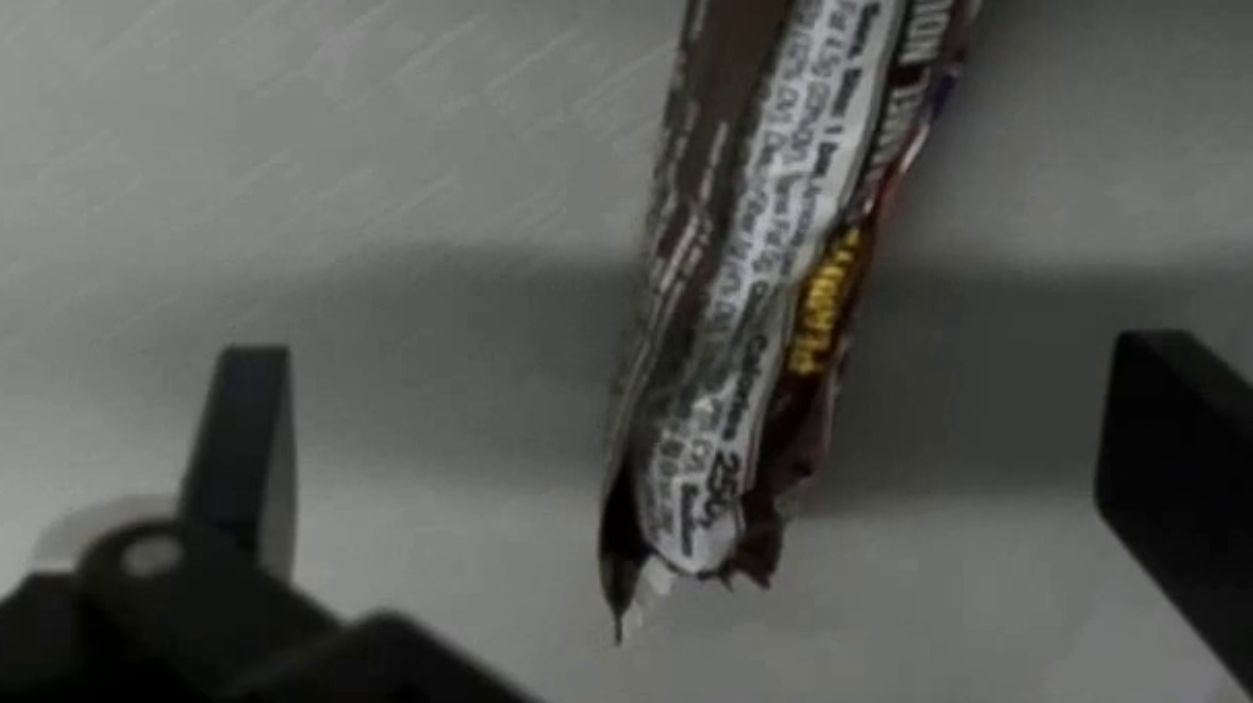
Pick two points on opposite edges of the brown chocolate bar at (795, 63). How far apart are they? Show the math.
Physical span ≈ 2.9 cm
Edge pixels: (684, 29), (937, 107)
Apparent span = sqrt((937 - 684)^2 + (107 - 29)^2) = 265 px
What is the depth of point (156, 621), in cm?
10.4
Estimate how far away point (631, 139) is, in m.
0.196
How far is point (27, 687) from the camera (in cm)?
10.8
